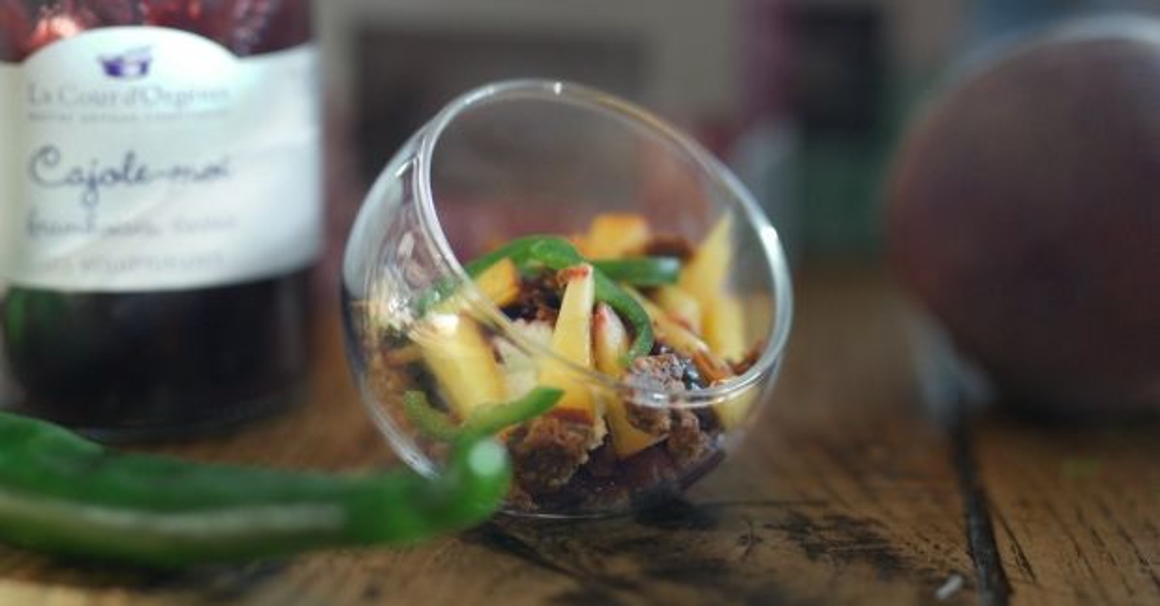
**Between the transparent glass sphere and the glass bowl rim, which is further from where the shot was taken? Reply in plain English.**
Of the glass bowl rim and the transparent glass sphere, the one sitting further away is the glass bowl rim.

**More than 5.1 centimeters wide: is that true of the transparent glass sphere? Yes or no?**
Yes

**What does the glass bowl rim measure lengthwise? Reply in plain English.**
The longest visible dimension of the glass bowl rim is 7.6 centimeters.

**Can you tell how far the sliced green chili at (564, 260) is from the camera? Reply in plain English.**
The camera is separated from the sliced green chili at (564, 260) by 39.9 centimeters.

